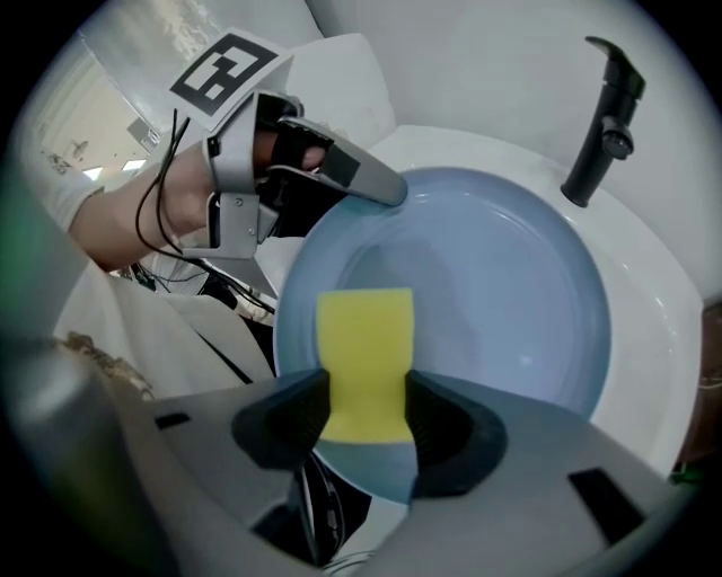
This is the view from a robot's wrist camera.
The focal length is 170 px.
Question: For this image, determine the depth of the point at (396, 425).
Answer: Approximately 90 mm.

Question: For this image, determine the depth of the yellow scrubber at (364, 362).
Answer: Approximately 95 mm.

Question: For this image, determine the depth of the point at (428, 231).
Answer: Approximately 141 mm.

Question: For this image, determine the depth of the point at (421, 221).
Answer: Approximately 141 mm.

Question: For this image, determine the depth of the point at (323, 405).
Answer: Approximately 85 mm.

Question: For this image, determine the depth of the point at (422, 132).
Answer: Approximately 256 mm.

